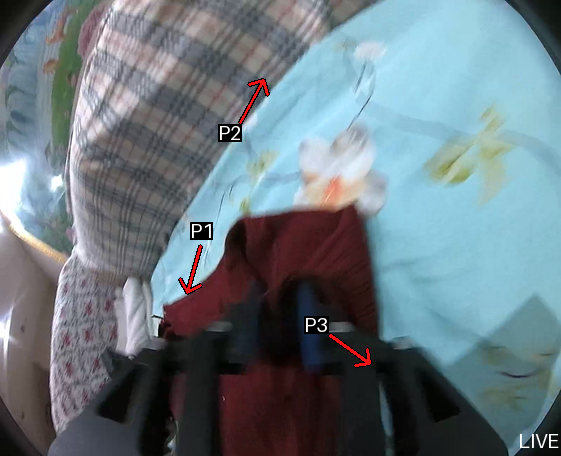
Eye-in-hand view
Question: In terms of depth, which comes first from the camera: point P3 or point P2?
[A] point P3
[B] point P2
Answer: A

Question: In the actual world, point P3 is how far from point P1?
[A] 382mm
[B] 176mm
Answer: A

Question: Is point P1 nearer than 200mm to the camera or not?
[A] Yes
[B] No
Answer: B

